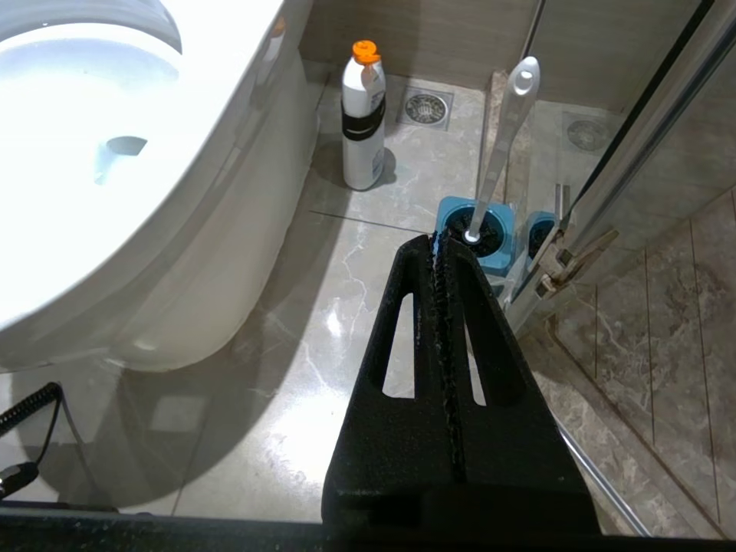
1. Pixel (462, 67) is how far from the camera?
929 mm.
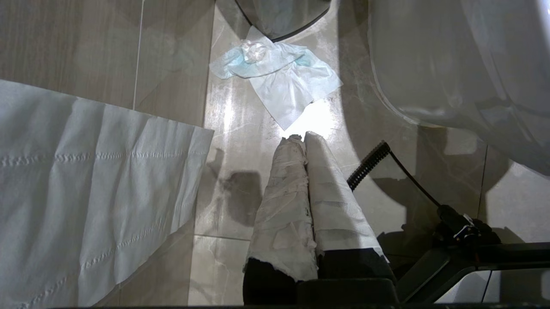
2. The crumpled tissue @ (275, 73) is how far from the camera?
573 mm.
